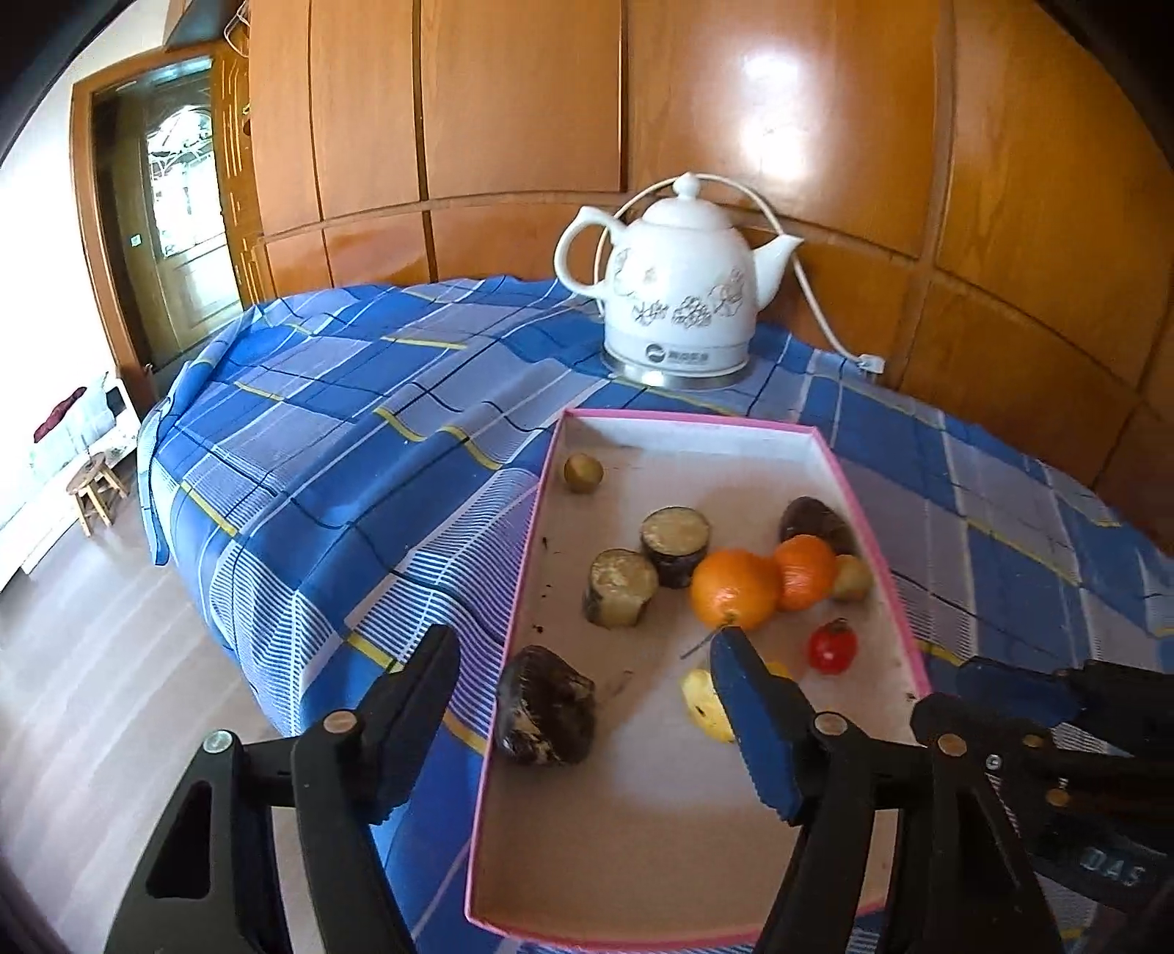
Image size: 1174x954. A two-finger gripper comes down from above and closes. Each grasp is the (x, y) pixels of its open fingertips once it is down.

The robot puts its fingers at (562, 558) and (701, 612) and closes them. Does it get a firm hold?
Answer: No

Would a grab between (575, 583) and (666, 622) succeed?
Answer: Yes

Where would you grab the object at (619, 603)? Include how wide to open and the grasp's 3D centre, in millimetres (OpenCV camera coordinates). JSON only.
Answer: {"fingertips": [[582, 578], [662, 622]], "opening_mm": 47, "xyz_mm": [18, 44, 221]}

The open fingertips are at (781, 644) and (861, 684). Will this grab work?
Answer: Yes

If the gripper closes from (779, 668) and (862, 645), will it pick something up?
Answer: Yes

